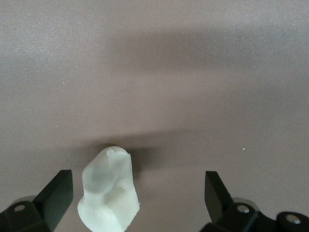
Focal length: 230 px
Do you need to move left to be aligned with the bun at pixel column 109, row 196?

Yes.

by how far is the bun at pixel column 109, row 196 above or below the gripper axis in the wrist cam image
Reply in plain English.

Nudge it 7 mm down.

